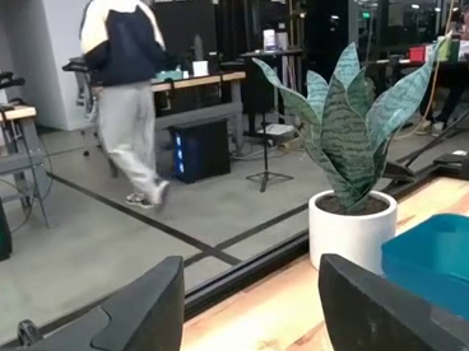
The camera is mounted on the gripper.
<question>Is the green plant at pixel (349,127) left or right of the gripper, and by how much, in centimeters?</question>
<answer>The lateral offset of the green plant at pixel (349,127) from the gripper fingertips is 11.0 cm to the right.</answer>
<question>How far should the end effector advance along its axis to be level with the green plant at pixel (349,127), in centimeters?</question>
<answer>The forward distance from the fingertips along the gripper's pointing direction to the green plant at pixel (349,127) is 28.6 cm.</answer>
